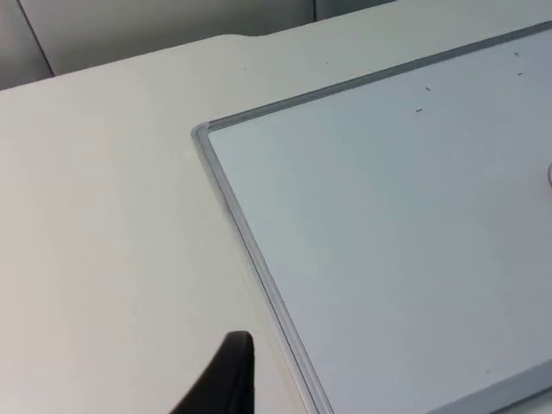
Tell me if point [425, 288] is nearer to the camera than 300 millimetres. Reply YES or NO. NO
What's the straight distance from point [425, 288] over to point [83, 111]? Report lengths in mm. It comes to 451 millimetres.
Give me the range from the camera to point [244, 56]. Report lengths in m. Close to 0.701 metres.
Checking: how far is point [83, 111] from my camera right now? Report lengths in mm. I'd estimate 643 millimetres.
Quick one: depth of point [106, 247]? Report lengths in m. 0.499 metres, roughly.
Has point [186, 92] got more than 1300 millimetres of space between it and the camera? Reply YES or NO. NO
